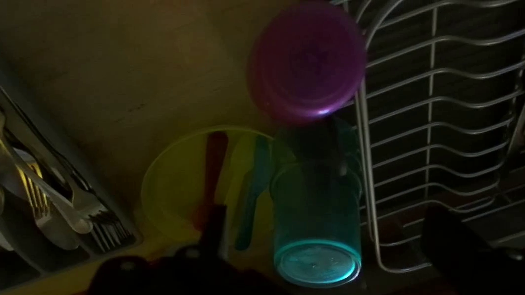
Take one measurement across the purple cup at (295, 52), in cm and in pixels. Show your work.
Actual size ~ 5.6 cm
Edges: (268, 25), (345, 102)
Size in the image = sqrt((345 - 268)**2 + (102 - 25)**2) = 109 px
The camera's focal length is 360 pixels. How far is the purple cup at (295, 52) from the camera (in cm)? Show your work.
Depth = focal length * actual size / size in the image = 360 * 5.6 / 109 = 18.5 cm
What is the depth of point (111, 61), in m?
0.319
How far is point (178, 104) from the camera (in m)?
0.358
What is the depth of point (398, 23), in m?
0.293
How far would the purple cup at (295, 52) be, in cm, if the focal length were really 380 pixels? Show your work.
Depth = focal length * actual size / size in the image = 380 * 5.6 / 109 = 19.5 cm
